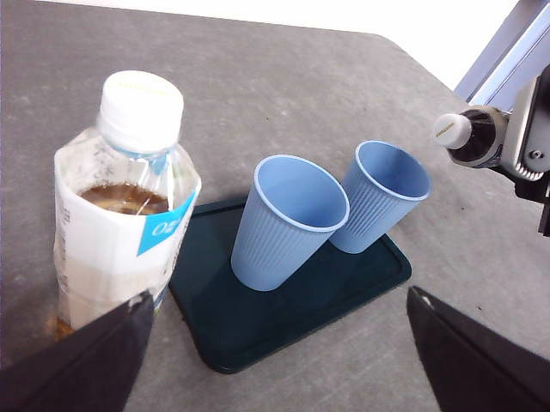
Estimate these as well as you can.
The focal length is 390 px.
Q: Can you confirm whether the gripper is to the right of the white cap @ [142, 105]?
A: yes
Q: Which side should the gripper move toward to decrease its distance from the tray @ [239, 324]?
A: left
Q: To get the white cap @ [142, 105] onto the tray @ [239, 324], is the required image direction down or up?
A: down
